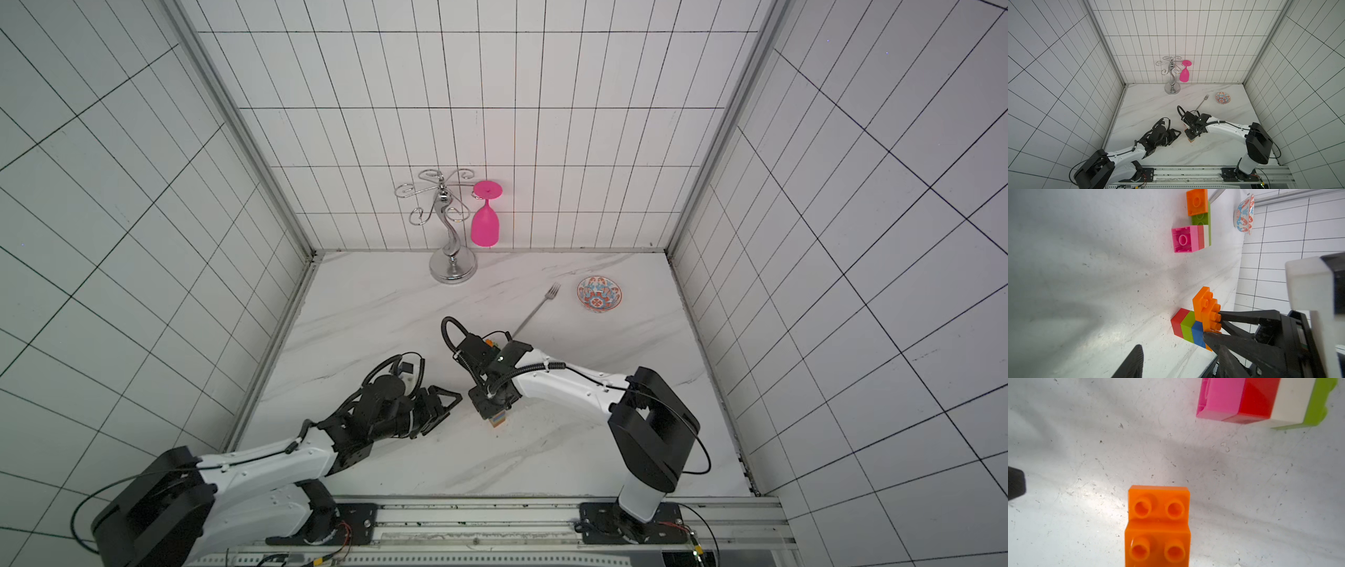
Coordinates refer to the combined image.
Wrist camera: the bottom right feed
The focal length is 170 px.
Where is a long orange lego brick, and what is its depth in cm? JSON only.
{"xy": [1156, 542], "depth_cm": 7.5}
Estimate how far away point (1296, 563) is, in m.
0.144
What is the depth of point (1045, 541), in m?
0.146
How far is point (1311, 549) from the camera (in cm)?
14.0
